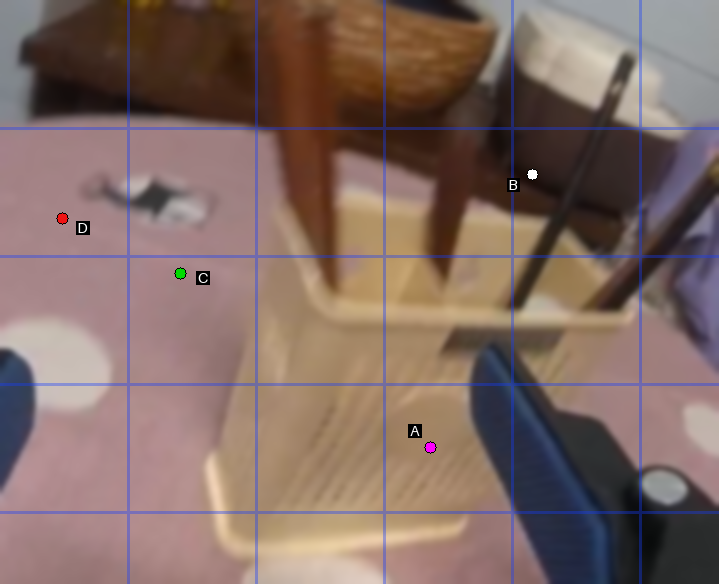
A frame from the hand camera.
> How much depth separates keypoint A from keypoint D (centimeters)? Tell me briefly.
by 16.9cm
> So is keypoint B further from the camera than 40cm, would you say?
Yep.
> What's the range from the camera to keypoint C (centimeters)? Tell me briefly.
Estimated at 43.8cm.
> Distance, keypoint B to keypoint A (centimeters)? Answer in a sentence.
It's about 58.1cm.
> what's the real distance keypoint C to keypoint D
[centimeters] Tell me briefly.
Roughly 9.7cm.
